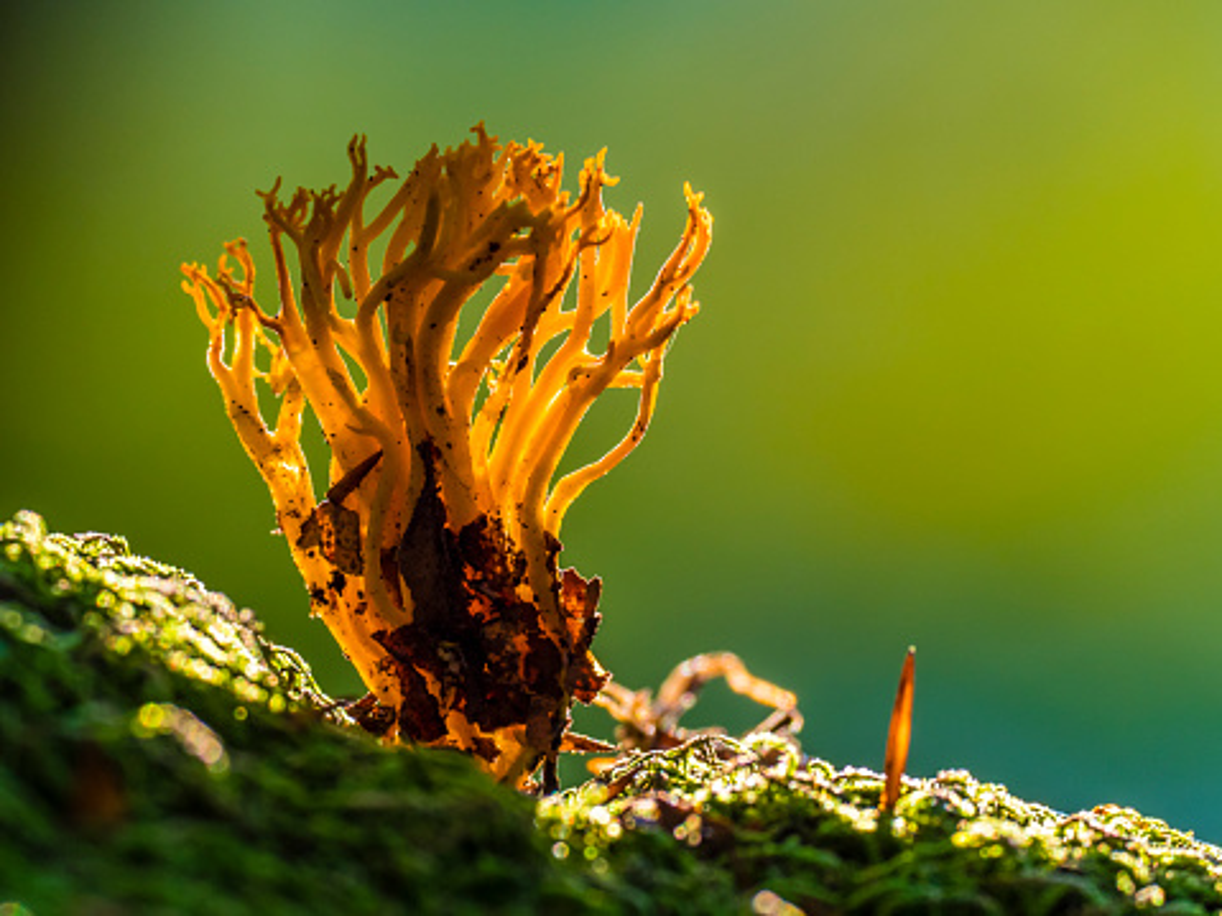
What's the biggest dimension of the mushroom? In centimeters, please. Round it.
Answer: 6 centimeters
